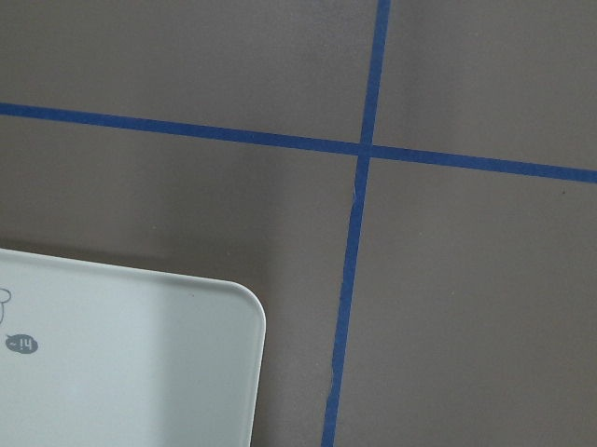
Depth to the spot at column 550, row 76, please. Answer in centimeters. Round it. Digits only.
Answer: 35
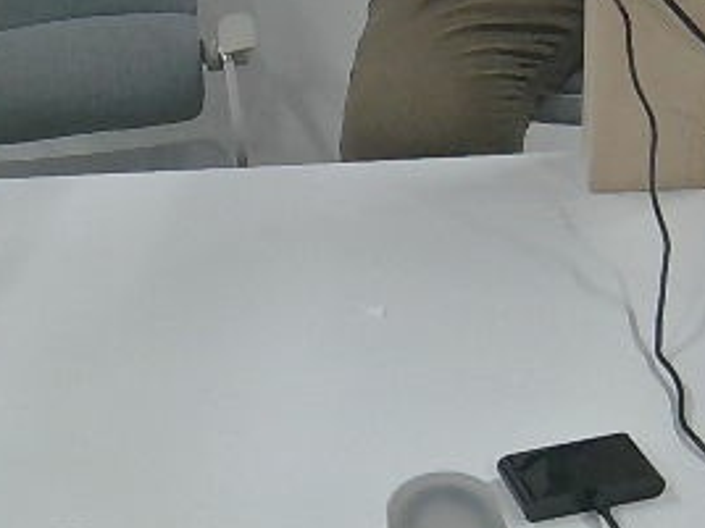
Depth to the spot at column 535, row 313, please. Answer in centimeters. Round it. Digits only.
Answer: 80
